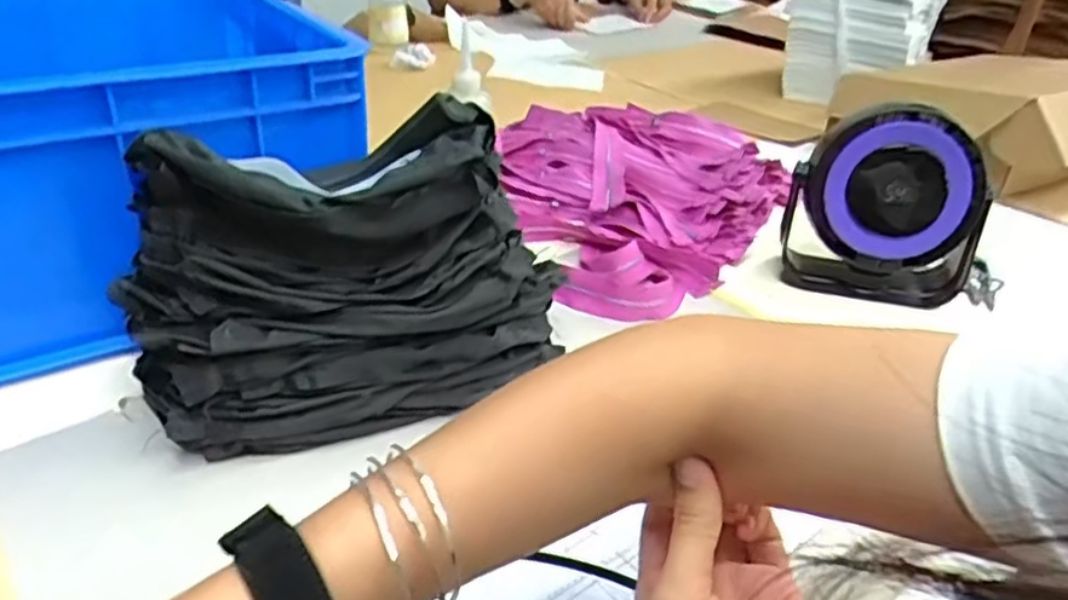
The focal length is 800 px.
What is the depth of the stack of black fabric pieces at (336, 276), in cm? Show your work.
Opposite edges: (112, 284), (561, 281)
Physical size ≈ 29.7 cm
Size in the image = sqrt((561 - 112)^2 + (284 - 281)^2) = 449 px
Distance from the camera = focal length * physical size / size in the image = 800 * 29.7 / 449 = 52.9 cm
